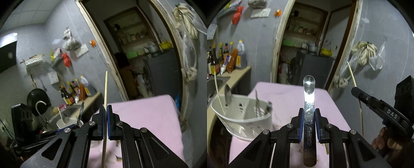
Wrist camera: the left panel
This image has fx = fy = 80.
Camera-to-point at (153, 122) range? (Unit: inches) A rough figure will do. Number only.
10
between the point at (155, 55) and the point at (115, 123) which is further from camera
point at (155, 55)
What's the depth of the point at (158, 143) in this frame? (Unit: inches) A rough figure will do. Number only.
2
